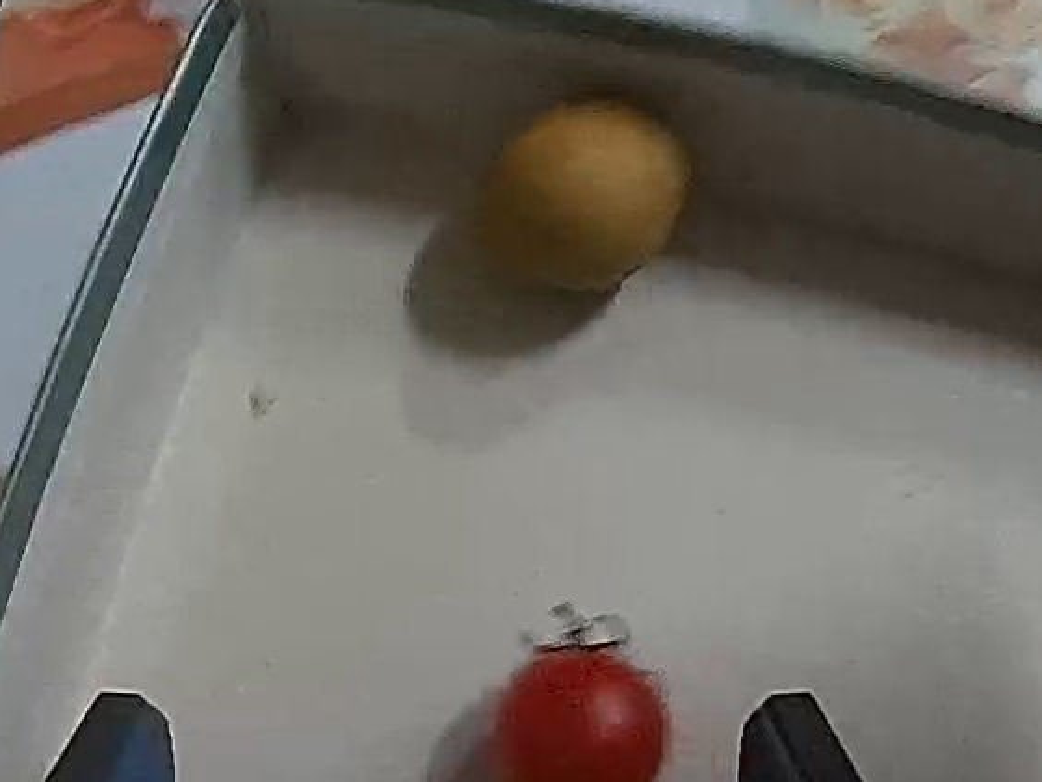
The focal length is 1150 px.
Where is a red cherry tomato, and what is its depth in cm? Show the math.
Location: (584, 729)
Edges: (494, 738), (665, 738)
Apparent span = 665 - 494 = 171 px
Real span ~ 2.0 cm
Depth = focal length * real span / apparent span = 1150 * 2.0 / 171 = 13.5 cm
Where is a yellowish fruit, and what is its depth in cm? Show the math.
Location: (584, 192)
Edges: (541, 280), (628, 106)
Apparent span = sqrt((628 - 541)**2 + (280 - 106)**2) = 195 px
Real span ~ 2.6 cm
Depth = focal length * real span / apparent span = 1150 * 2.6 / 195 = 15.3 cm
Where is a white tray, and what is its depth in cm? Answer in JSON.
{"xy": [862, 452], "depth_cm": 15.2}
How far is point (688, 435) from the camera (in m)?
0.155
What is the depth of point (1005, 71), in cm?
17.0
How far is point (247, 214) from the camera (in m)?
0.170
